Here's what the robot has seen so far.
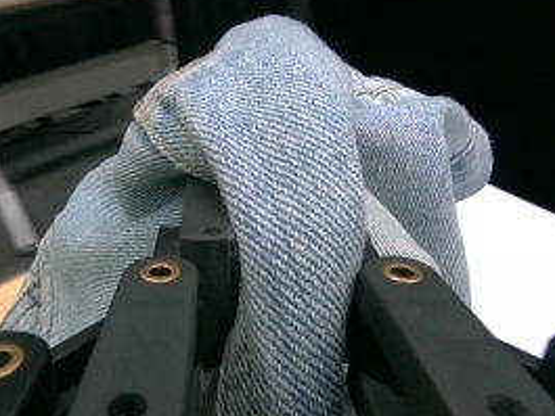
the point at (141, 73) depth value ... 181.6 cm
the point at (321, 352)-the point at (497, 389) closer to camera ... The point at (497, 389)
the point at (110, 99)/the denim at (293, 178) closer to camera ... The denim at (293, 178)
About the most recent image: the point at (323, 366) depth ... 7.6 cm
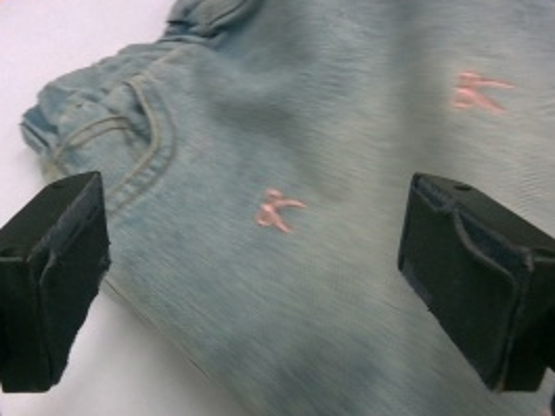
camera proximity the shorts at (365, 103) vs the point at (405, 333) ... The point at (405, 333)
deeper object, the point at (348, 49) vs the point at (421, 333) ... The point at (348, 49)
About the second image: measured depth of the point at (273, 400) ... 14.2 cm
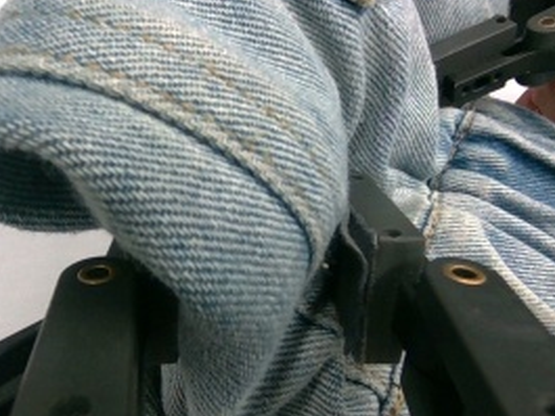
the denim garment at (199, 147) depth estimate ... 6.2 cm
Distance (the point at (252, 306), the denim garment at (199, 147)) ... 2.5 cm
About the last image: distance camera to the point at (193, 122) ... 6.2 cm
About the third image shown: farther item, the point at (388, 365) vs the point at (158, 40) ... The point at (388, 365)
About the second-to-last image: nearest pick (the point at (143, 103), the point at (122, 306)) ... The point at (122, 306)
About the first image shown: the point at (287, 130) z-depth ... 8.3 cm
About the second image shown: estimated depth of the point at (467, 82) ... 21.3 cm
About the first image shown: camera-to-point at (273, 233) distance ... 7.8 cm
